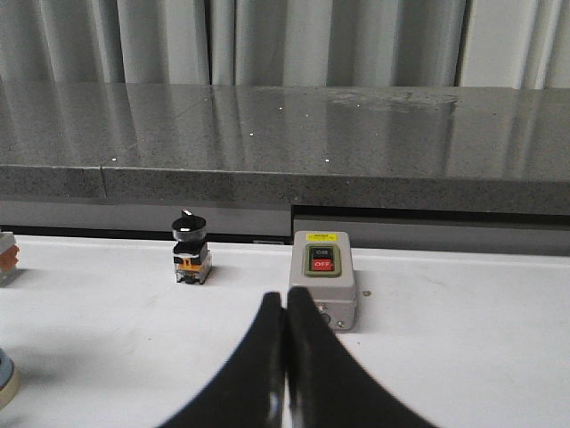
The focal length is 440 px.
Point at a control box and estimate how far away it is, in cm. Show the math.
Pixel: (321, 262)
Edge pixels: (289, 280), (354, 280)
Size in pixels = 354 - 289 = 65 px
True size ≈ 5.6 cm
Depth = focal length * true size / size in pixels = 440 * 5.6 / 65 = 37.9 cm
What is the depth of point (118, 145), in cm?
59.2
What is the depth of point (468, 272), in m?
0.479
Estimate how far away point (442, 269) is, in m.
0.485
